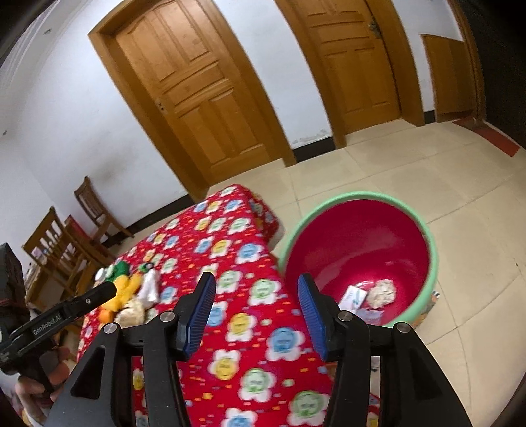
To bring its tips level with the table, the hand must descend 0.094 metres.
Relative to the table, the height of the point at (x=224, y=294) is 0.000 metres.
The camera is 0.196 metres above the table.
